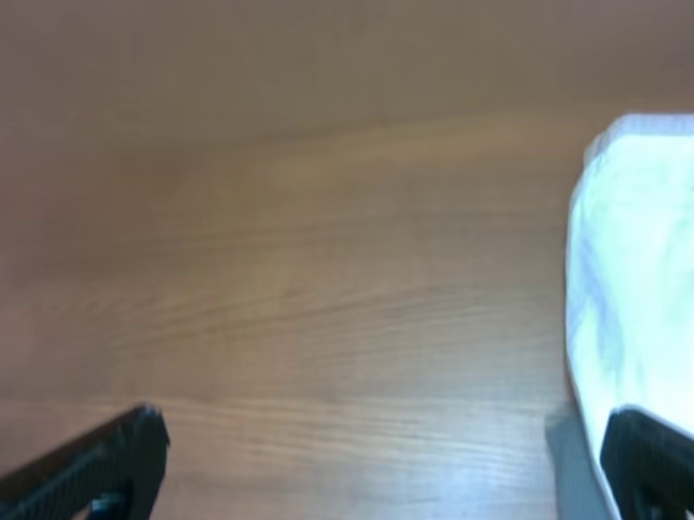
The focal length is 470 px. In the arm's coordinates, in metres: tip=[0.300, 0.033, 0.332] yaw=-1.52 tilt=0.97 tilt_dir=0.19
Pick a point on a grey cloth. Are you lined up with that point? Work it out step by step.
Grey cloth: at (580, 497)
Where the gripper would land, going straight down: (465, 509)
Offset right in the image ~ 0.088 m
Offset up in the image ~ 0.007 m
Image right, in the arm's axes = (cos(yaw), sin(yaw)) = (cos(-1.52), sin(-1.52)) = (0.051, -0.999)
Image up, in the arm's axes = (-sin(yaw), cos(yaw)) = (0.999, 0.051)
Move = offset right * image right + offset up * image up = 0.088 * (0.051, -0.999) + 0.007 * (0.999, 0.051) = (0.011, -0.088) m
Goal = tip + move = (0.300, 0.033) + (0.011, -0.088) = (0.311, -0.055) m
Length of the move = sqrt(0.011**2 + (-0.088)**2) = 0.089 m
Lined up (within 0.02 m)? 0.089 >= 0.02, so no
